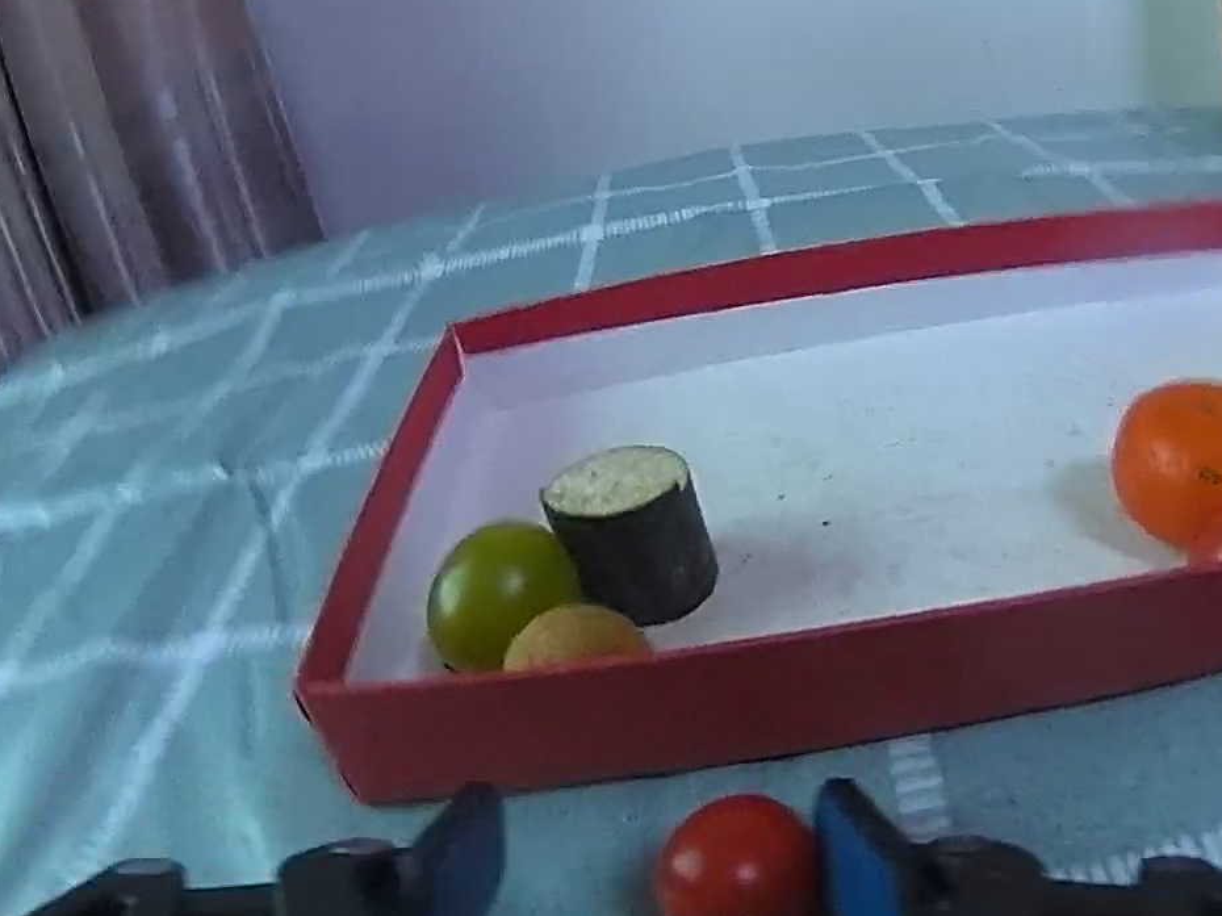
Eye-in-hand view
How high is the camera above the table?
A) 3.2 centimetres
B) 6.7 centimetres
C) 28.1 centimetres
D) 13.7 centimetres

D

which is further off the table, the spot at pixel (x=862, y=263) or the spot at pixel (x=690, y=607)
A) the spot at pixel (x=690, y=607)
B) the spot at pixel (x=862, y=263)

B

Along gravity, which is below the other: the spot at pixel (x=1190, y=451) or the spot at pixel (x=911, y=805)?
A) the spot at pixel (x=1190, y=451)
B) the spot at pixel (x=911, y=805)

B

